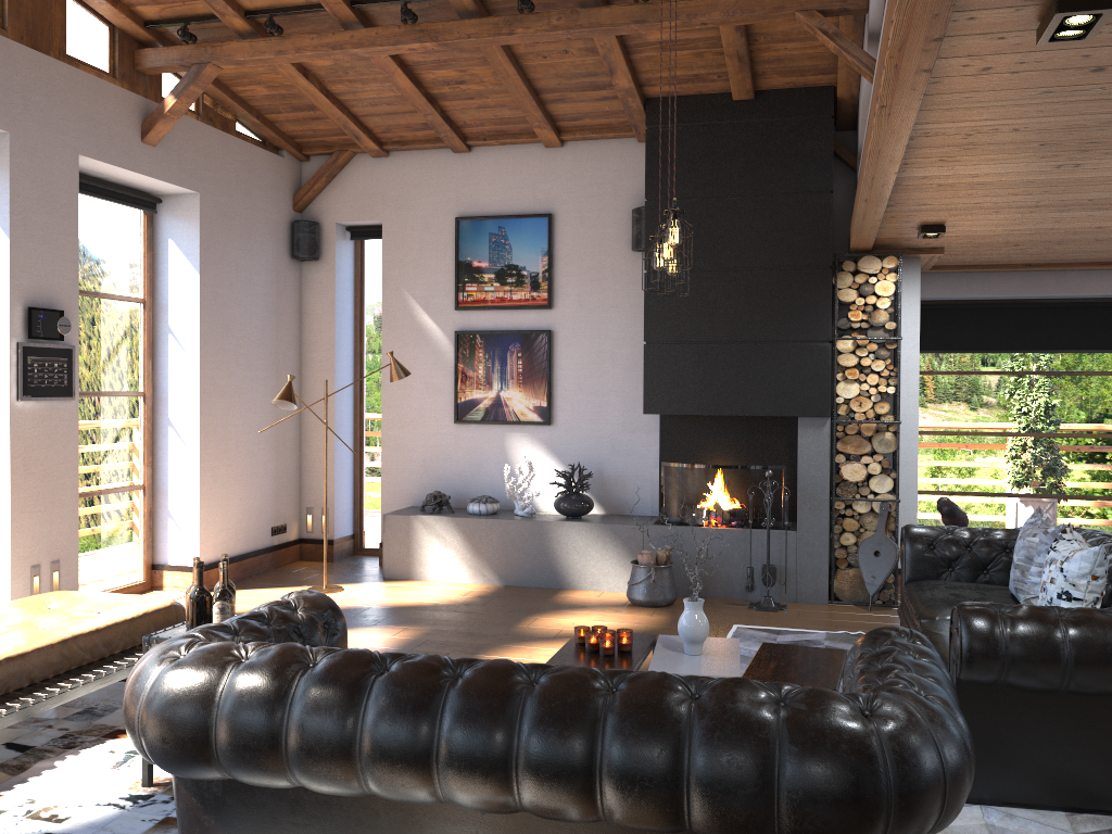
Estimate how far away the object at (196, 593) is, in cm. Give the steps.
Edges: (197, 556), (195, 627)
Physical size ≈ 28.8 cm
Size in pixels = sqrt((197 - 195)^2 + (627 - 556)^2) = 71 px
Focal length ≈ 960 px
Depth = focal length * physical size / size in pixels = 960 * 28.8 / 71 = 389.4 cm
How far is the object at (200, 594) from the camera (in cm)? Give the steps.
Edges: (197, 557), (197, 626)
Physical size ≈ 27.8 cm
Size in pixels = 626 - 557 = 69 px
Depth = focal length * physical size / size in pixels = 960 * 27.8 / 69 = 386.8 cm
